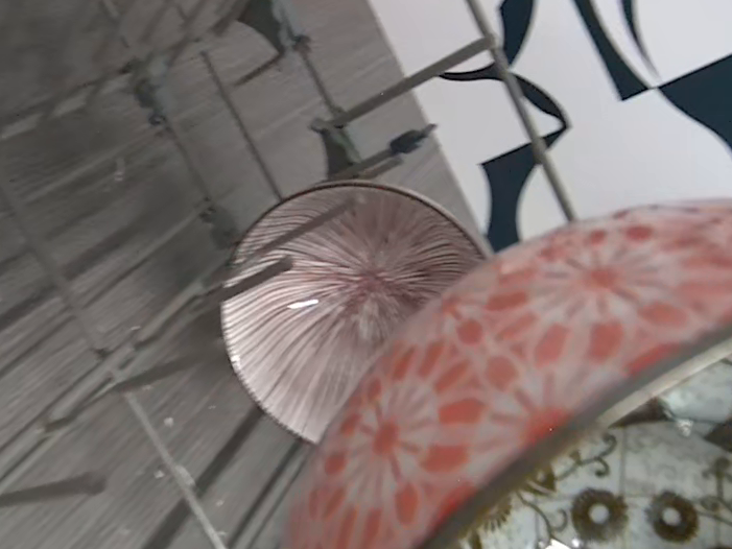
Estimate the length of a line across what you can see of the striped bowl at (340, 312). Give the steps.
Real span ≈ 10.2 cm
Opposite edges: (241, 381), (413, 192)
Apparent span = √((413 − 241)² + (381 − 192)²) = 256 px
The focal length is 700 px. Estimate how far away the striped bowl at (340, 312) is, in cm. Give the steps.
Distance from the camera = focal length × real span / apparent span = 700 × 10.2 / 256 = 27.9 cm
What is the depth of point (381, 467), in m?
0.07
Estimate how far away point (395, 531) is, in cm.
6.5
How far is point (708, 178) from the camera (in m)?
0.57
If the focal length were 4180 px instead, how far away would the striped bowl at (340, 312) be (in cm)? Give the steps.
Distance from the camera = focal length × real span / apparent span = 4180 × 10.2 / 256 = 166.5 cm
